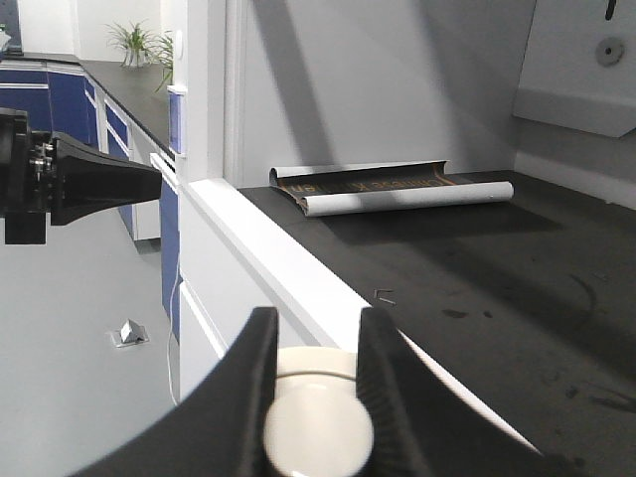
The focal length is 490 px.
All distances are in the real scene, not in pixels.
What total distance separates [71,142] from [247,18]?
0.55 meters

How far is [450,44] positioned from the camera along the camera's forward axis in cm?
102.5

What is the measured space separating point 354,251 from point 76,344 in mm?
1555

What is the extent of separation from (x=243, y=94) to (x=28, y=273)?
196.5 centimetres

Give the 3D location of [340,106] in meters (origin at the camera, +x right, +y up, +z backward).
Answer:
(0.037, 0.211, -0.943)

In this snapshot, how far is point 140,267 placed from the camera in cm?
243.3

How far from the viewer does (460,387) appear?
1.284 feet

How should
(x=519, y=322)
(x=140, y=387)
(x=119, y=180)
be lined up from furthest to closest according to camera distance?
1. (x=140, y=387)
2. (x=519, y=322)
3. (x=119, y=180)

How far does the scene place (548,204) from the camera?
3.166 feet

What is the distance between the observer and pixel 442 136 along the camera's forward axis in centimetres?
109.2

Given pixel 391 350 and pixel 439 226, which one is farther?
pixel 439 226

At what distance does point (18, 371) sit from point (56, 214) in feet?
5.51

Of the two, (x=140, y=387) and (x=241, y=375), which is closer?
(x=241, y=375)

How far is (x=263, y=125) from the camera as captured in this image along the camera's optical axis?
2.886 ft

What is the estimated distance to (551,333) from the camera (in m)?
0.52

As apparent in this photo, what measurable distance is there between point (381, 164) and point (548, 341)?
1.869ft

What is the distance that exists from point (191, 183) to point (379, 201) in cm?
32.6

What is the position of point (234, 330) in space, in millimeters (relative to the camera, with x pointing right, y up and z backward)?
(-132, -173, -753)

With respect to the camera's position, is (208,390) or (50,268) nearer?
(208,390)

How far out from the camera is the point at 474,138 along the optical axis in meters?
1.14

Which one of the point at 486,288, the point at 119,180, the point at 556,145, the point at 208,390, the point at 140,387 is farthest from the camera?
the point at 140,387

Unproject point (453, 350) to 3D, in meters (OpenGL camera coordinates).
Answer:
(0.126, -0.126, -0.471)

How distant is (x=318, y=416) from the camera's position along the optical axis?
89mm
